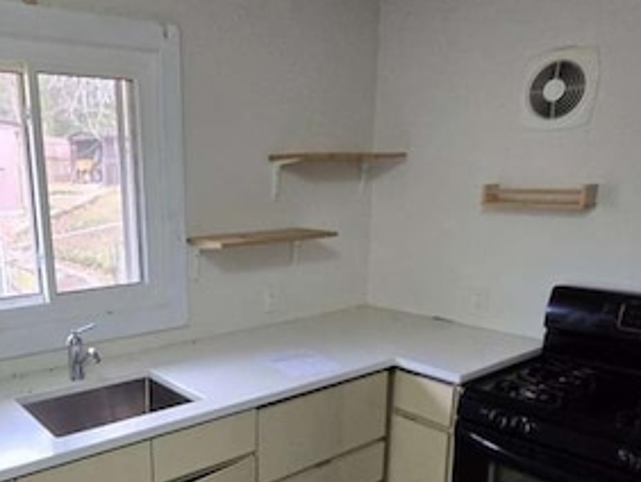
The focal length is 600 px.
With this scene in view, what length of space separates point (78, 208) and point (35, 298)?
36 centimetres

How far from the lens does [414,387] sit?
7.20 feet

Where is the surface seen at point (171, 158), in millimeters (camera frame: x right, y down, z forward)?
(-569, -299, 2219)

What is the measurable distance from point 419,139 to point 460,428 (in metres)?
1.36

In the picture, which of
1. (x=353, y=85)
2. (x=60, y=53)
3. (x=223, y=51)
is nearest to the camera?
(x=60, y=53)

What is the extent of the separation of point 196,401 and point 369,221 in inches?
61.5

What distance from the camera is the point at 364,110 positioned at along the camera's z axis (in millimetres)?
2988

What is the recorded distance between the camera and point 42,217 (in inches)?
74.6

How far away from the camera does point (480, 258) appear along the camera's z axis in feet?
8.85

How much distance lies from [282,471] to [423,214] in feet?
4.67

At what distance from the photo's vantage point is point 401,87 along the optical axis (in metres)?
2.93

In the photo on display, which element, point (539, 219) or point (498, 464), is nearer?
point (498, 464)

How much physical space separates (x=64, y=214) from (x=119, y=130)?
0.37 metres

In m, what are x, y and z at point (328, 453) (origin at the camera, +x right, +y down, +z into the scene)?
(0.02, 0.75, 2.04)

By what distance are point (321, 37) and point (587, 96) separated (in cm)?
106

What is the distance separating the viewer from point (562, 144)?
97.1 inches

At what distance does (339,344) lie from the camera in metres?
2.40

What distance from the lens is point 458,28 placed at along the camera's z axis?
2729 mm

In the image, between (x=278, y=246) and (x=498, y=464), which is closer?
(x=498, y=464)

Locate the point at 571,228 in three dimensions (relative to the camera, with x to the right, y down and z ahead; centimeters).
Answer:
(90, -2, 245)

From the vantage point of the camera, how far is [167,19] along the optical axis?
7.21 feet

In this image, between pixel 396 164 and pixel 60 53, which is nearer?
pixel 60 53

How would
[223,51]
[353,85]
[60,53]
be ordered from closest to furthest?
[60,53] < [223,51] < [353,85]
